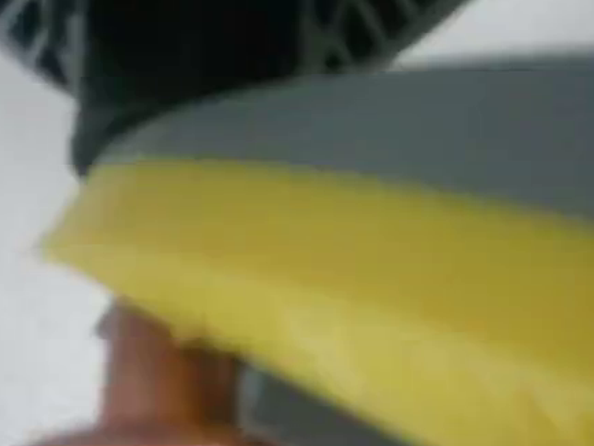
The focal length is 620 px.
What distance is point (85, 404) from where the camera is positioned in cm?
23.2

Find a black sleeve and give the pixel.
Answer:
(189, 4)

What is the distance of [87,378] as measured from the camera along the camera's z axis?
236 mm

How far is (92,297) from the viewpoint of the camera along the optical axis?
0.822 ft

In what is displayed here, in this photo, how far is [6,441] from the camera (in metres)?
0.229
